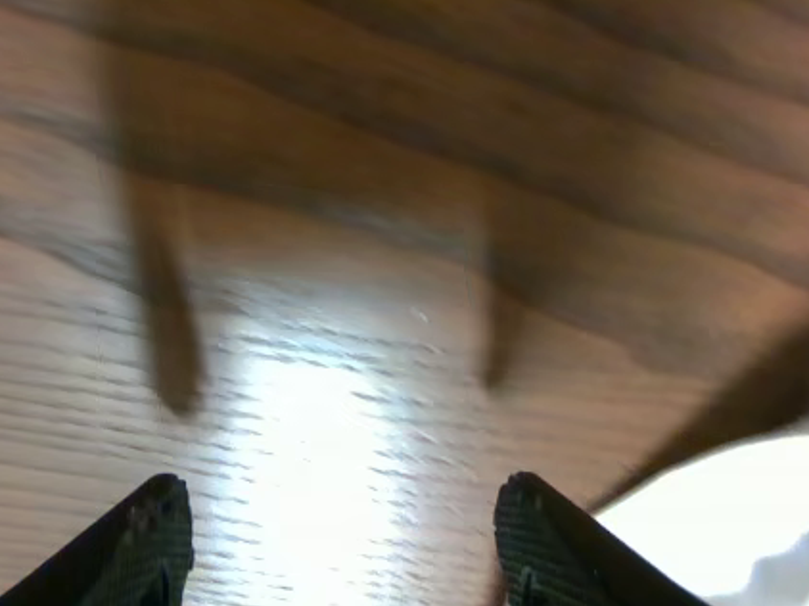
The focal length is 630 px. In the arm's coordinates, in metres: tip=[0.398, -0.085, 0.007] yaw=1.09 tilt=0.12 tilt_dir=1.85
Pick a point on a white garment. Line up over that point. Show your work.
White garment: pixel (794, 524)
Where the gripper would land: (332, 438)
Gap right in the image ≈ 0.093 m
Gap up in the image ≈ -0.023 m
Image right, in the arm's axes = (cos(yaw), sin(yaw)) = (cos(1.09), sin(1.09)) = (0.462, 0.887)
Image up, in the arm's axes = (-sin(yaw), cos(yaw)) = (-0.887, 0.462)
Move = gap right × image right + gap up × image up = 0.093 × (0.462, 0.887) + (-0.023) × (-0.887, 0.462) = (0.063, 0.072) m
Target = tip + move = (0.398, -0.085) + (0.063, 0.072) = (0.461, -0.013) m
Length of the move = √(0.063² + 0.072²) = 0.096 m
Lined up before moving (within 0.02 m)? 0.096 ≥ 0.02, so no
